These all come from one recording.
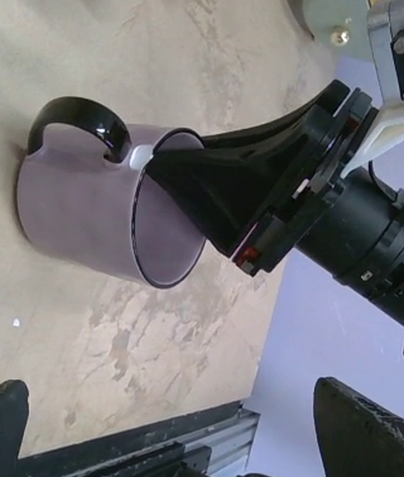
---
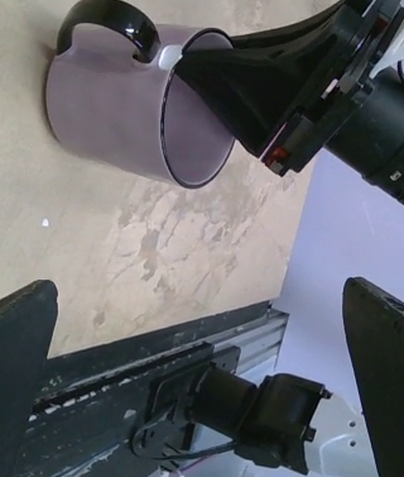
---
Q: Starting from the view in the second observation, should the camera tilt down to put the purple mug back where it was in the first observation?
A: No.
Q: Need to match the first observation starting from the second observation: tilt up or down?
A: Up.
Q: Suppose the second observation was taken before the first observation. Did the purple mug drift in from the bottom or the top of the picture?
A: The top.
